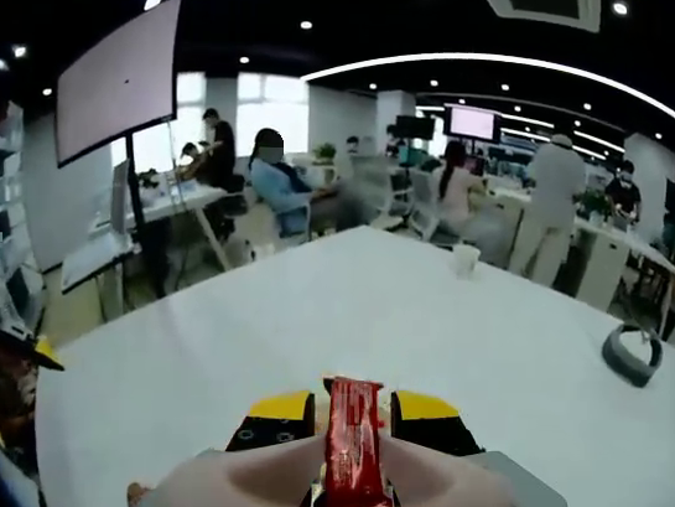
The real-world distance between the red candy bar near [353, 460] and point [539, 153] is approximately 206.1 centimetres.
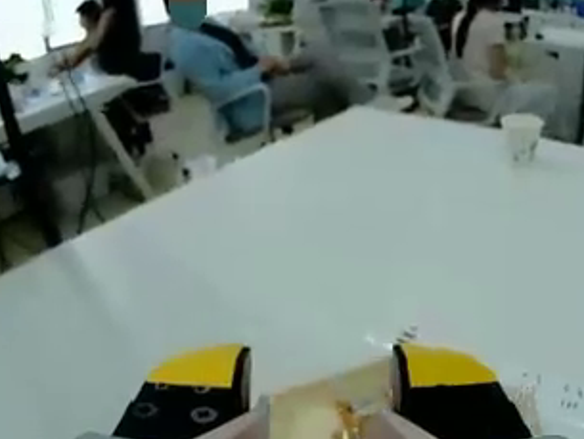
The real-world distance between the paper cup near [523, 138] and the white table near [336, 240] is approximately 37.6 centimetres.
